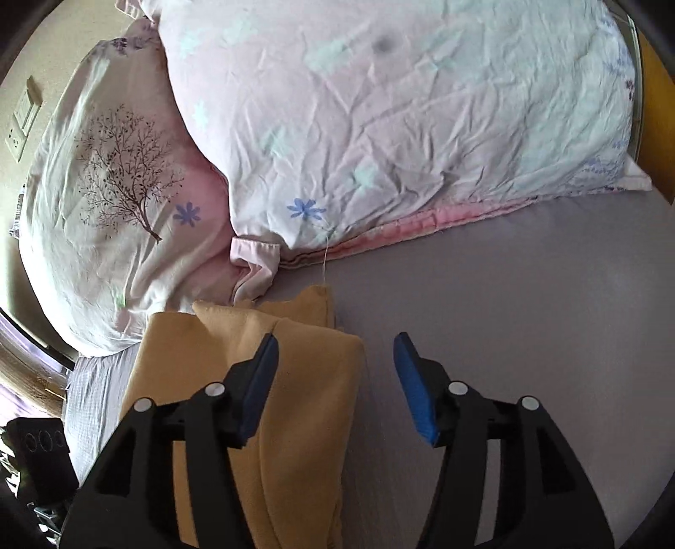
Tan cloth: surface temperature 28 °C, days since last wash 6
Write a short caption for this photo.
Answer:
Tan cloth on a bed near two pillows
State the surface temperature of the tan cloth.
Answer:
The surface temperature of the tan cloth is 28 °C.
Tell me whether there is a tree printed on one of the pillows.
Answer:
Yes, there is.
Given the point at (x=463, y=421) and the garment located at (x=295, y=401), return the one farther from the camera.
Answer:
the garment located at (x=295, y=401)
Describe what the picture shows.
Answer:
A black two-fingered gripper is held over a bed with a grey sheet, a folded tan piece of fabric and two pale patterned pillows.
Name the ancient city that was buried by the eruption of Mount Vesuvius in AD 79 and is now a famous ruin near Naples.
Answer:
Pompeii
camera to the point at (x=487, y=115) distance pls
No need to be exact.
Answer:
4 inches
